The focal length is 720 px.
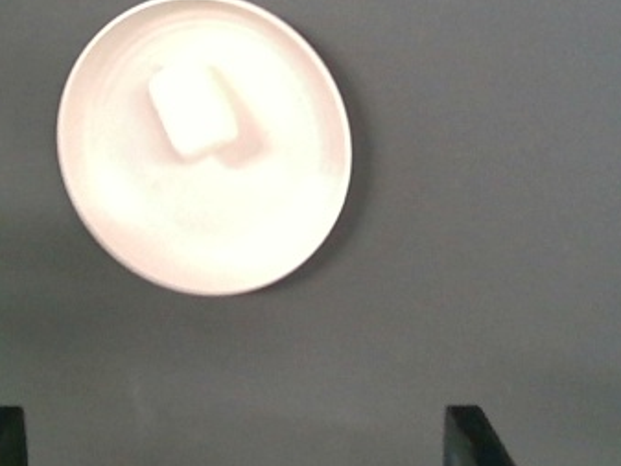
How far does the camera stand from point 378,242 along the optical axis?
0.482 metres

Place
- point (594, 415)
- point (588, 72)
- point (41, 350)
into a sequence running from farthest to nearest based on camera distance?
point (41, 350) > point (594, 415) > point (588, 72)

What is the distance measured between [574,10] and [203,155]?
0.808ft

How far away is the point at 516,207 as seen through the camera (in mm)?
462

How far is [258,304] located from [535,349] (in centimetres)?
18.8

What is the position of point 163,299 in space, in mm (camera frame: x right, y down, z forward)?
(-107, 48, 516)

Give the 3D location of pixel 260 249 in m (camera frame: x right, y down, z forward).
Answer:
(-0.033, 0.011, 0.474)

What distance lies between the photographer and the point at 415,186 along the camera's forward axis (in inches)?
18.40

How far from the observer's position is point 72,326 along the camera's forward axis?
1.752 ft

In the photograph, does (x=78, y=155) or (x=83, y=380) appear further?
(x=83, y=380)

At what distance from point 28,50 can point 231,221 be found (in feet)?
0.605

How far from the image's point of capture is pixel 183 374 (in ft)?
1.747

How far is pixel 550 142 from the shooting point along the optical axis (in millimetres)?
447

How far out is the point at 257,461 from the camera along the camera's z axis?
545 mm

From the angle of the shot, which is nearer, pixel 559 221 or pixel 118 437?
pixel 559 221

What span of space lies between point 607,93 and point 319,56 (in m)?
0.176

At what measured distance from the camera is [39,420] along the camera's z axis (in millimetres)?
563

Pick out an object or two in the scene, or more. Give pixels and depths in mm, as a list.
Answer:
- bun (192, 109): 423 mm
- plate (247, 234): 476 mm
